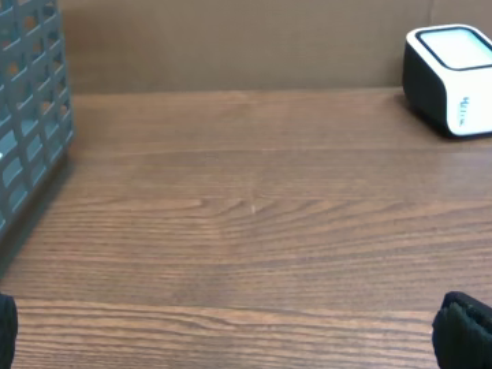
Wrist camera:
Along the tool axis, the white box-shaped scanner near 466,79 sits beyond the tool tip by 35.5 cm.
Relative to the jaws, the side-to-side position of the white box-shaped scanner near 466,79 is 24.4 cm right.
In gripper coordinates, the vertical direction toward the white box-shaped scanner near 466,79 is down.
